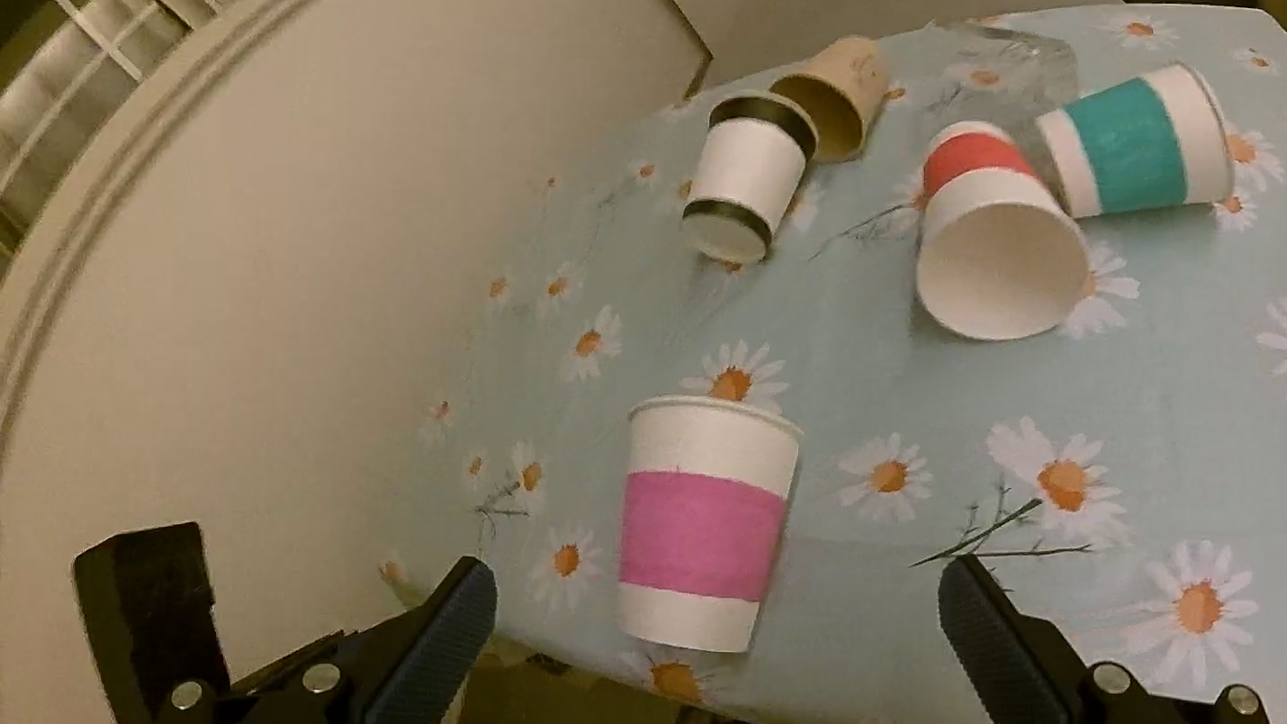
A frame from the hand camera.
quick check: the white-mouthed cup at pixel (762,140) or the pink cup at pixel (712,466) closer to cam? The pink cup.
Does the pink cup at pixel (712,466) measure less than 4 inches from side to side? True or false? True.
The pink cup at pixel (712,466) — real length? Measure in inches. About 3.6 inches.
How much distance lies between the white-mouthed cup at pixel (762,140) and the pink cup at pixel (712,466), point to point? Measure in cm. About 20.4 centimeters.
